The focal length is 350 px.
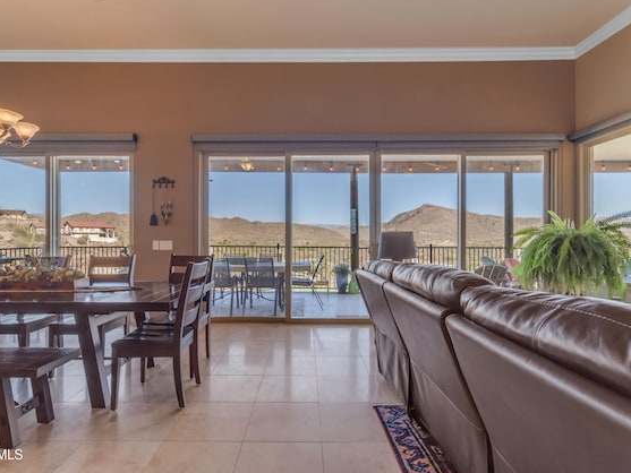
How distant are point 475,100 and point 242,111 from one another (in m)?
3.05

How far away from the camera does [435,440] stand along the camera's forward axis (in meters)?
1.96

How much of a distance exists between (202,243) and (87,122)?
219 cm

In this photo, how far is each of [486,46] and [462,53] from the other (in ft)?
0.93

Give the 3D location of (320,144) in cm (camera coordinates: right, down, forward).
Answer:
(6, -122, 462)

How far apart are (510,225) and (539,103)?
163 centimetres

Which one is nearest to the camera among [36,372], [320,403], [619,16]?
[36,372]

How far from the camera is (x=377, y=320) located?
2662 mm

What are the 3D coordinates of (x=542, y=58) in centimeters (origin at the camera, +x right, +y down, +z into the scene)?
(294, -232, 463)

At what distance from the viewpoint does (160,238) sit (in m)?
4.62

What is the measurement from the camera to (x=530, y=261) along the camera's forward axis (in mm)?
3372

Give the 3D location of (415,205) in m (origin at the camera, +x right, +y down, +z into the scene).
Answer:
(1.36, -0.43, 4.84)

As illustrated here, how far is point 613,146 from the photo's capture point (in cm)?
424

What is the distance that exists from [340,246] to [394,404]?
2640 mm

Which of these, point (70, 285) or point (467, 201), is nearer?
point (70, 285)

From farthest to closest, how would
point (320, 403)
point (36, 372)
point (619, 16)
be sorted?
1. point (619, 16)
2. point (320, 403)
3. point (36, 372)

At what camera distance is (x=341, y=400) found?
8.16ft

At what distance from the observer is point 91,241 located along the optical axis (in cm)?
473

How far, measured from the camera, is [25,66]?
14.8 ft

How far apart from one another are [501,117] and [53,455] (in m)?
5.47

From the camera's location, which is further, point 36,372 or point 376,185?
point 376,185

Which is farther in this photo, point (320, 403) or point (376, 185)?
point (376, 185)

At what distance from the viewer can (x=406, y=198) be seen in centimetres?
483
